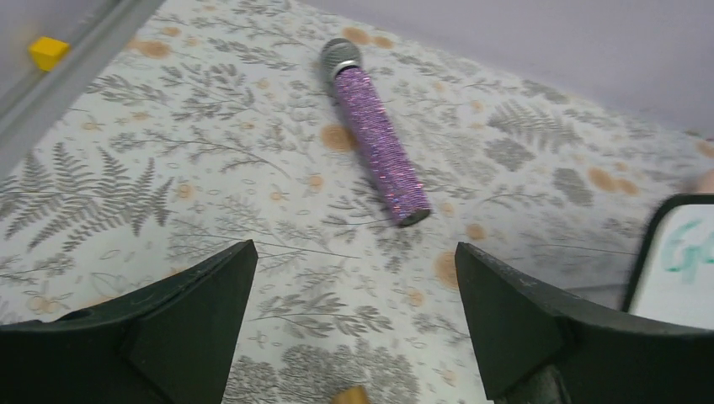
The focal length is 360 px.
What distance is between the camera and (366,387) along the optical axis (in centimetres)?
26.3

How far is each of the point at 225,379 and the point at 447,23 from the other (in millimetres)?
550

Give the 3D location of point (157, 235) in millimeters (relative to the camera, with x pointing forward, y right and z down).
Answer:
(284, -159, 23)

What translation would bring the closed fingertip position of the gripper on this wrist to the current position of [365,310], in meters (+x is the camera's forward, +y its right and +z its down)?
(0.145, 0.008, 0.067)

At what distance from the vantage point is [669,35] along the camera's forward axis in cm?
50.8

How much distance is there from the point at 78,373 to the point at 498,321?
0.321ft

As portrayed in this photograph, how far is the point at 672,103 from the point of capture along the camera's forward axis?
1.952 feet

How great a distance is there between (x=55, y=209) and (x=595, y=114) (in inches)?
27.30

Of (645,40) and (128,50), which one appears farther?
(645,40)

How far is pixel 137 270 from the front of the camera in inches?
10.46

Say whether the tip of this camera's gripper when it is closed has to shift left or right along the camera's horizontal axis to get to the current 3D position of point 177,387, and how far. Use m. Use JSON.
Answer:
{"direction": "left", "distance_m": 0.042}

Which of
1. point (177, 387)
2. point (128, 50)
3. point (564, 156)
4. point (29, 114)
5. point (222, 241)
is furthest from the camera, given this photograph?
point (564, 156)

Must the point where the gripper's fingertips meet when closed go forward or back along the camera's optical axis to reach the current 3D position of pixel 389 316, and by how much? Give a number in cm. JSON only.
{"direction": "forward", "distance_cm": 14.8}

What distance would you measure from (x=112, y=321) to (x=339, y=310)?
0.766 feet

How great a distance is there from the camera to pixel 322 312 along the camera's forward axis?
0.285 metres

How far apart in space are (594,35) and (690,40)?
13.1 centimetres

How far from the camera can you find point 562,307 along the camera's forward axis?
0.265 feet

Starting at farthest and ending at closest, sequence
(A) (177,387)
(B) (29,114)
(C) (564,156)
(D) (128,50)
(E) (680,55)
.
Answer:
(E) (680,55) > (C) (564,156) > (D) (128,50) > (B) (29,114) > (A) (177,387)

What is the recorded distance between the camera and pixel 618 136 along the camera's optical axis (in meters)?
0.552

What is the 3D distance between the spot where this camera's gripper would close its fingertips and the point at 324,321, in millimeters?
152

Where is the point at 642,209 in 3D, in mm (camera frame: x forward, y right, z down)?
(467, 371, 4)

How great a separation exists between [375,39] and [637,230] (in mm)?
426

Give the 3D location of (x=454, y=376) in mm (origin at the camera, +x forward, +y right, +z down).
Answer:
(285, 76, 135)

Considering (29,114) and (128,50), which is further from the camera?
(128,50)

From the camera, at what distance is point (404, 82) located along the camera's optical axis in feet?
1.571

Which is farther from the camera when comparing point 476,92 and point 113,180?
point 476,92

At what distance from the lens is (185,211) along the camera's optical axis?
301 mm
